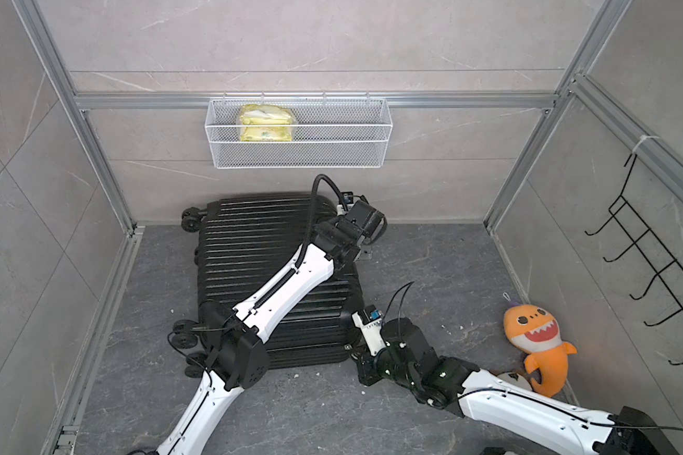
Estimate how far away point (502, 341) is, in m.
0.960
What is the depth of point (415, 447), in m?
0.812
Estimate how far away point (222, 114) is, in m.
0.942
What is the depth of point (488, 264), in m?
1.139
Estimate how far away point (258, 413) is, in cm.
85.9
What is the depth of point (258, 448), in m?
0.815
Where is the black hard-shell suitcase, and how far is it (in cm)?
(321, 329), 78.4 cm
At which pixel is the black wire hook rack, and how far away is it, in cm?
(655, 283), 70.3 cm
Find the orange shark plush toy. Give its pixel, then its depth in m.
(533, 330), 0.901 m
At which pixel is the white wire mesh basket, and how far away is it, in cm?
(325, 132), 91.4 cm
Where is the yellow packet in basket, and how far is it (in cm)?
(258, 123), 89.0 cm
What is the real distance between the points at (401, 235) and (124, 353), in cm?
86.6
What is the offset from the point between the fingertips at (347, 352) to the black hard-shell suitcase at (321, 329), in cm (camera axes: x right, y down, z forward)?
-6.2, -6.3, -5.6
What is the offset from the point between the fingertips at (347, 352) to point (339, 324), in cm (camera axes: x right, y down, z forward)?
-2.4, -7.1, -5.4
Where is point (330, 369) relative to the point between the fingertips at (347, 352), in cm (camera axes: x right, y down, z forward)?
-2.8, 6.3, 8.3
